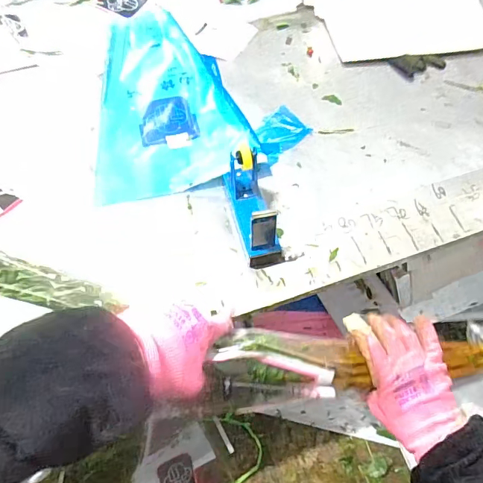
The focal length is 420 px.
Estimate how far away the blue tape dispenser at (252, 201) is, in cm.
74.8
